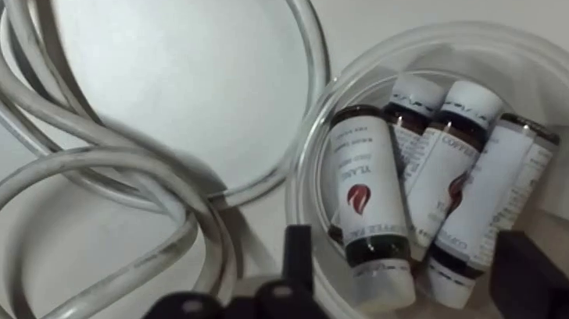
### Point 152,121 and point 441,235: which one is nearer to the camera?
(A) point 152,121 (B) point 441,235
(B)

### camera to point 241,260 distance pls
(A) 15.7 cm (B) 9.1 cm (C) 27.0 cm (D) 5.3 cm
(C)

### what is distance of point 131,62 to the camera
(A) 26.6 cm (B) 15.3 cm
(A)

### Give the depth of point 353,114 relative to the camera.
(A) 22.9 cm (B) 60.0 cm (C) 37.1 cm (D) 14.1 cm
(A)

### Depth-wise, point 274,175 or point 492,175: which comes first?
(A) point 274,175 (B) point 492,175
(B)

